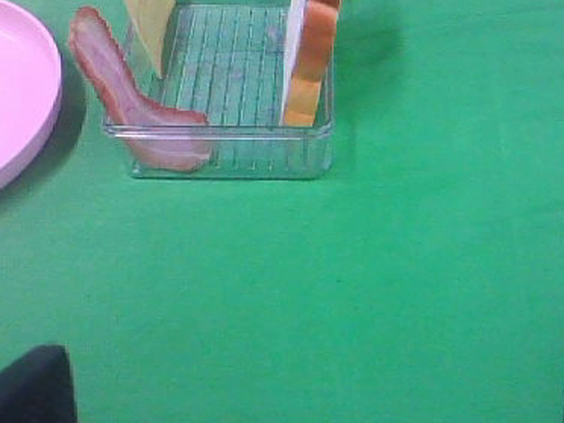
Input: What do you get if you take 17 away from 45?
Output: 28
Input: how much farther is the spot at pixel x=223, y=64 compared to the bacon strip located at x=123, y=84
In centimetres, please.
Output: 8 cm.
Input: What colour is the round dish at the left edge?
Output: The round dish is pink.
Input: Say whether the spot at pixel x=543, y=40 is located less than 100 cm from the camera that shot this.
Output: yes
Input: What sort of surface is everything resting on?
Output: A flat green surface
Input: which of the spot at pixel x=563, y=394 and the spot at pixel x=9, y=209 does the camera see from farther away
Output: Looks like the spot at pixel x=9, y=209.
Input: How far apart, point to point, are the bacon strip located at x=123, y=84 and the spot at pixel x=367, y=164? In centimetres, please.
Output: I get 15 cm.
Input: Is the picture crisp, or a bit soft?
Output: A bit soft and grainy
